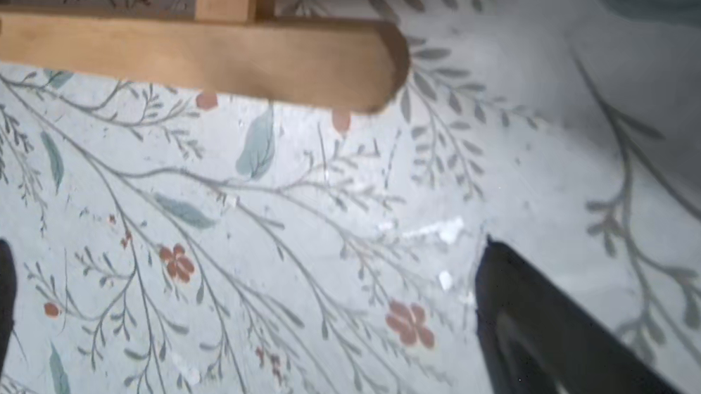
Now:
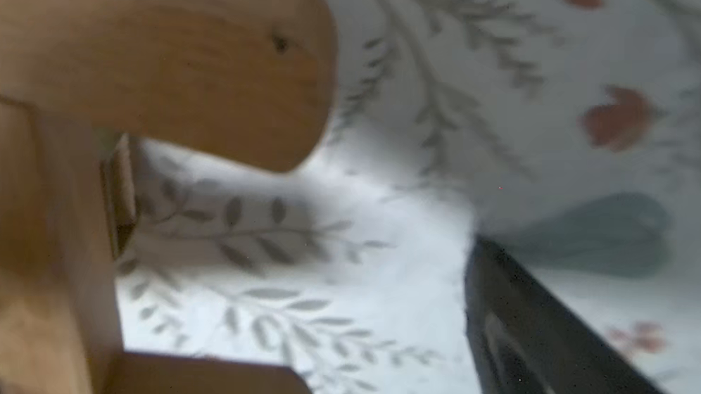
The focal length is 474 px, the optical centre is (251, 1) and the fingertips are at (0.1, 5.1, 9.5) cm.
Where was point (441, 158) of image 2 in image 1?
out of view
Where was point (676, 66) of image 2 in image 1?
out of view
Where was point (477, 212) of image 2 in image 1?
out of view
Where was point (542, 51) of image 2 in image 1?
out of view
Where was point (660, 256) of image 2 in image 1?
out of view
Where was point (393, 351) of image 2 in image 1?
[503, 109]
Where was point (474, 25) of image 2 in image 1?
out of view
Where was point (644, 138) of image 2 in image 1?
out of view
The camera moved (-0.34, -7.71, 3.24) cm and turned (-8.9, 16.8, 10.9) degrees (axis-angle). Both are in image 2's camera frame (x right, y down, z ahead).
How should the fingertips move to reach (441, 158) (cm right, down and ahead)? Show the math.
Same point in image 1: out of view, so can't triangulate
Estimated depth ≈ 8.9 cm
Right of the camera ≈ 3.6 cm
Down from the camera ≈ 2.8 cm
From the fingertips = (right, down, depth) - fingertips = (3.6, 2.8, 8.9) - (0.1, 5.1, 9.5) = (3.5, -2.3, -0.6) cm
Is that point where the fingertips would close? no
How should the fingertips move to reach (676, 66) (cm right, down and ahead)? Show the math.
Same point in image 1: out of view, so can't triangulate
Estimated depth ≈ 7.7 cm
Right of the camera = (x - centre x) × depth / focal length = (676 - 251) × 7.7 / 474 = 6.9 cm
Down from the camera = (y - centre y) × depth / focal length = (66 - 1) × 7.7 / 474 = 1.1 cm
From the fingertips = (right, down, depth) - fingertips = (6.9, 1.1, 7.7) - (0.1, 5.1, 9.5) = (6.8, -4.0, -1.8) cm
Is that point where the fingertips would close? no
